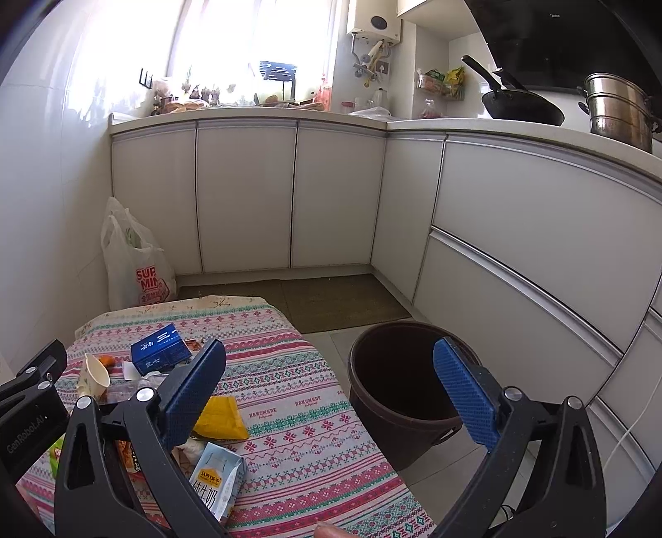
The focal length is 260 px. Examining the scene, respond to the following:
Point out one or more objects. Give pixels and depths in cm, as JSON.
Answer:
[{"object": "brown bin", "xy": [397, 389], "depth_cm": 56.8}]

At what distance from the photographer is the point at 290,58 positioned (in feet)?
3.845

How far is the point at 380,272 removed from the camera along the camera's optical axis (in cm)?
125.5

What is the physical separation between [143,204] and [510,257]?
125.1 centimetres

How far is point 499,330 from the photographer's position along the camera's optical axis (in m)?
0.553

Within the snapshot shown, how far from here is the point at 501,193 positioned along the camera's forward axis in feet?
1.720

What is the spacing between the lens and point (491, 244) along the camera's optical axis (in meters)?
0.578

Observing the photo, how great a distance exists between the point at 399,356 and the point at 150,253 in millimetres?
867

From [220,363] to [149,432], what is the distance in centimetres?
5.4

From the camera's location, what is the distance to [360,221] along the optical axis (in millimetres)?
1152

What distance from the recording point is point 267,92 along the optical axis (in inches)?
43.63

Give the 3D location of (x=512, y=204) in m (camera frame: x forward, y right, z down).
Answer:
(0.497, 0.443, -0.160)

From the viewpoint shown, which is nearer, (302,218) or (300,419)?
(300,419)

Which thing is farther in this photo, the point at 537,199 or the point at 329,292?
the point at 329,292

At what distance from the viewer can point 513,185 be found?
48.3 cm

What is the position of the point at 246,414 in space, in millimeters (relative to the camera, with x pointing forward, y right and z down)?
(312, -122, 208)

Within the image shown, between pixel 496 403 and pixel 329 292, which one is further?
pixel 329 292

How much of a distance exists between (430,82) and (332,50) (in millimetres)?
649
